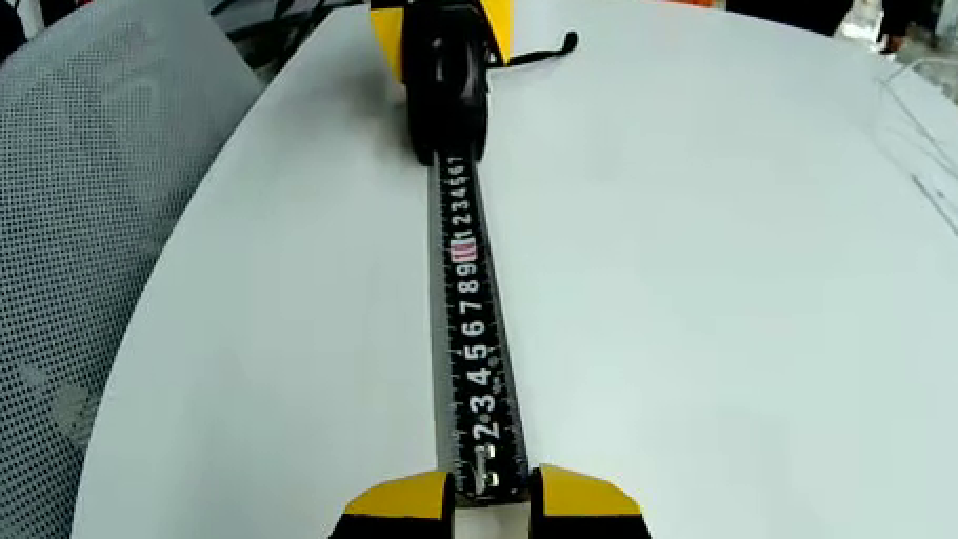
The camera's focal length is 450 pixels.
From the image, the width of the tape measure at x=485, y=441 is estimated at 2.3 cm.
